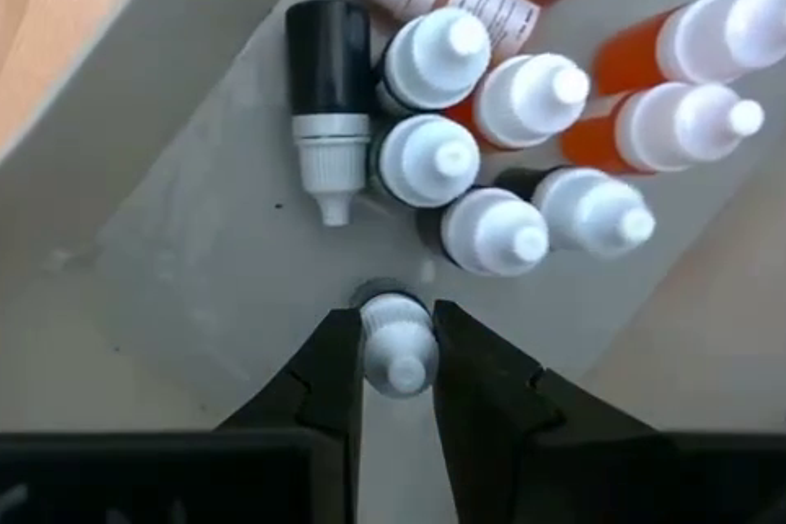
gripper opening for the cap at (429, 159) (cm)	2
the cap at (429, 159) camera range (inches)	4
